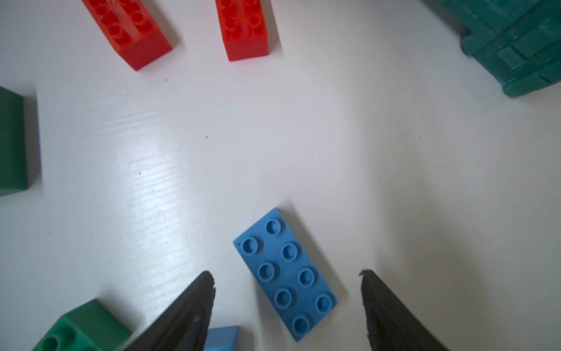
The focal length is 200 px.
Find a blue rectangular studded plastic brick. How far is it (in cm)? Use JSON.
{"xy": [299, 293], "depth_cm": 11.5}
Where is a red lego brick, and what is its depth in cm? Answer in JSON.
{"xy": [240, 13], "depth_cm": 14.3}
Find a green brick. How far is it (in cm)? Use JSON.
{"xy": [88, 329], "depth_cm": 10.8}
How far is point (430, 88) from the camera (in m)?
0.170
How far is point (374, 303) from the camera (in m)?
0.085
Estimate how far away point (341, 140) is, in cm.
15.4
